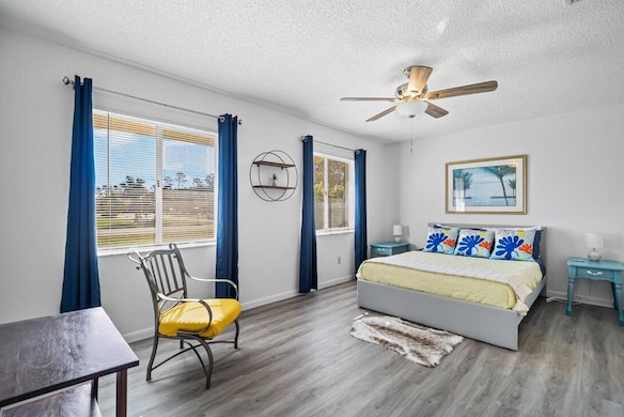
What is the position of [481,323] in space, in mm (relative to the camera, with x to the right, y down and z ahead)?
(1625, 1107, 2932)

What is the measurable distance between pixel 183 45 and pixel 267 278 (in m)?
2.78

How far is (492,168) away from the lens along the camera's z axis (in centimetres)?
497

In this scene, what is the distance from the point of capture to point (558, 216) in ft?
14.6

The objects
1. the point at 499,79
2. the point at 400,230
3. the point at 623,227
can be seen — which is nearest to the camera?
the point at 499,79

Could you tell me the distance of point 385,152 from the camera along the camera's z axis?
20.5 feet

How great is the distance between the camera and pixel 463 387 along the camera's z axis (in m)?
2.18

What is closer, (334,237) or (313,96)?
(313,96)

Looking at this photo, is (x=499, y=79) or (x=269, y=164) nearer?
(x=499, y=79)

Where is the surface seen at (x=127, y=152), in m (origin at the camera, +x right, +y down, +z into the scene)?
(-1.79, -0.54, 2.94)

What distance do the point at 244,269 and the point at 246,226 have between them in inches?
21.5

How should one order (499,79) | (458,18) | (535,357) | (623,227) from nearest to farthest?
(458,18)
(535,357)
(499,79)
(623,227)

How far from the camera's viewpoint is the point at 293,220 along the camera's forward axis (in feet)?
14.4

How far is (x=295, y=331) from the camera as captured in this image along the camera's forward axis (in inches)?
124

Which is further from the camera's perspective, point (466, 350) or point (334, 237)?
point (334, 237)

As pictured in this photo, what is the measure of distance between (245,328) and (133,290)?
117 cm

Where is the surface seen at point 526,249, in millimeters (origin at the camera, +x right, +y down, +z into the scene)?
(2869, 556, 4127)

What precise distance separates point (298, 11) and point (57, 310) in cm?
298

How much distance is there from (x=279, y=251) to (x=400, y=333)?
6.12 feet

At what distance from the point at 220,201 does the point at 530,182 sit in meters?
4.51

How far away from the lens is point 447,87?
11.2 feet

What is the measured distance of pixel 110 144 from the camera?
2.84 meters

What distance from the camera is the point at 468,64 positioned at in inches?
114
